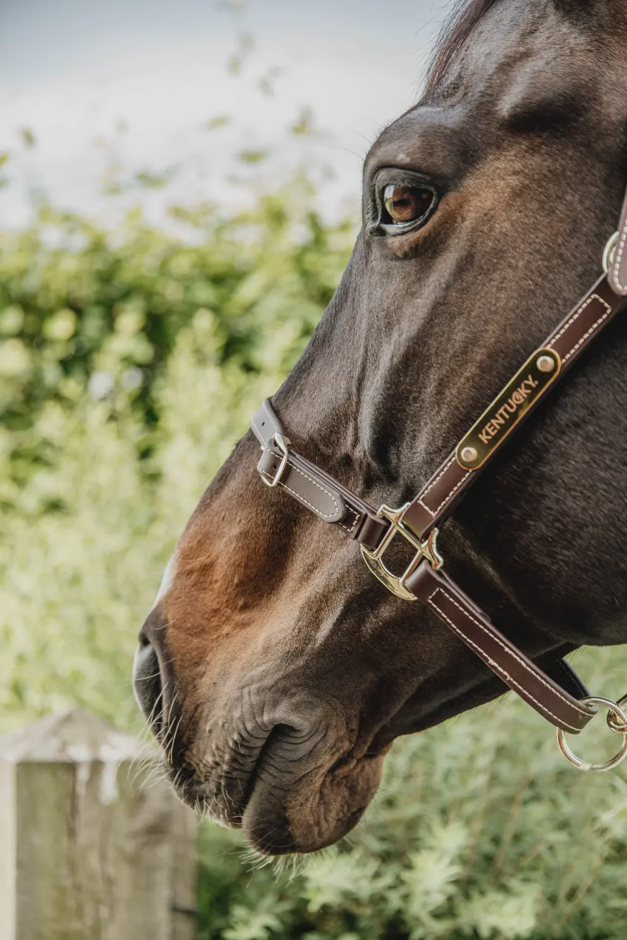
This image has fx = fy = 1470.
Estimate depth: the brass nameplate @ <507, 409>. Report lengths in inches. 43.9 inches
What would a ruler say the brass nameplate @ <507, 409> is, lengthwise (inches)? 4.4 inches
